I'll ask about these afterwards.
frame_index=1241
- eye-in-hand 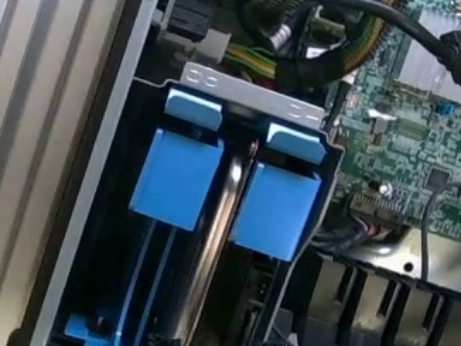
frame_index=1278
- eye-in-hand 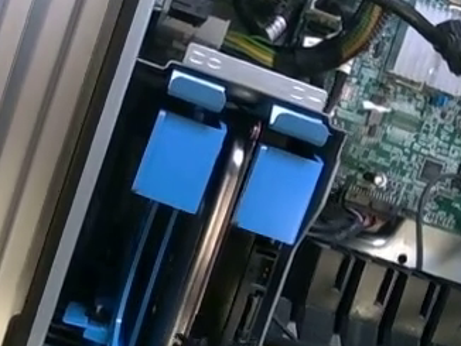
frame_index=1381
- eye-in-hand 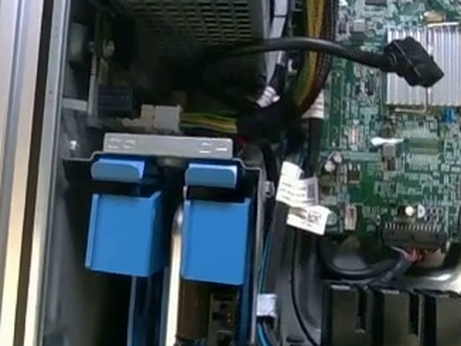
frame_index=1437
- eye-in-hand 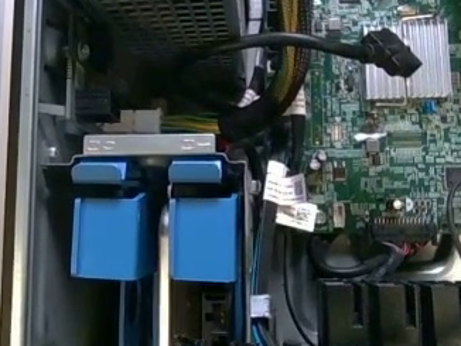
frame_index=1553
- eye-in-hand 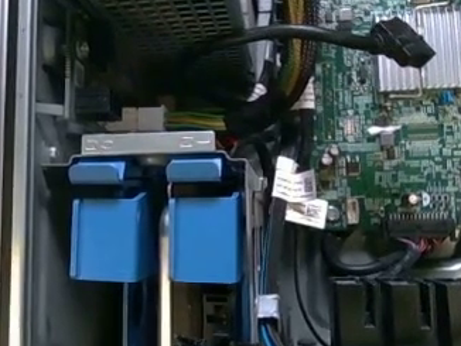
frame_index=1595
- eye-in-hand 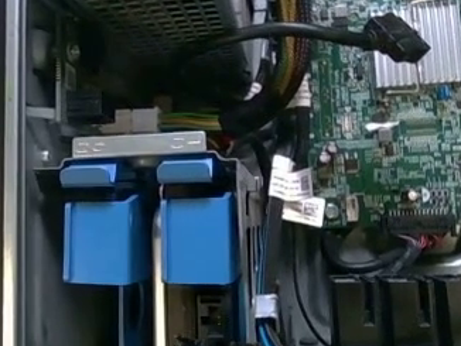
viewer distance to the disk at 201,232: 17.2 centimeters.
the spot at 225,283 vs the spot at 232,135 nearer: The spot at 225,283.
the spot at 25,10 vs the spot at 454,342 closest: The spot at 25,10.
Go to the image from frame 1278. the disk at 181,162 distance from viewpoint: 16.4 centimeters.
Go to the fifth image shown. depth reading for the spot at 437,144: 30.3 centimeters.
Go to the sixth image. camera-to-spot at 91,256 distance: 17.5 centimeters.
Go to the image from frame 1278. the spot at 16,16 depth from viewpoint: 29.9 centimeters.
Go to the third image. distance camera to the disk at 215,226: 18.4 centimeters.
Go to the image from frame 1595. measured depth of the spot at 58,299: 19.8 centimeters.
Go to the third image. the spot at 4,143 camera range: 35.9 centimeters.
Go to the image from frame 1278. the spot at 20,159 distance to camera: 30.9 centimeters.
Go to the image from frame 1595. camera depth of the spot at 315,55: 31.1 centimeters.
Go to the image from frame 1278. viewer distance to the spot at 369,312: 24.9 centimeters.
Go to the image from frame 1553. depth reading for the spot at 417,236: 29.6 centimeters.
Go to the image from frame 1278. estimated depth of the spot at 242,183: 17.3 centimeters.
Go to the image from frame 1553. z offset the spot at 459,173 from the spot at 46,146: 11.2 centimeters.
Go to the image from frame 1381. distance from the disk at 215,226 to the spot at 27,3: 26.3 centimeters.
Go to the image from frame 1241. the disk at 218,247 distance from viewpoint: 17.5 centimeters.
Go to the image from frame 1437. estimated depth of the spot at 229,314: 18.0 centimeters.
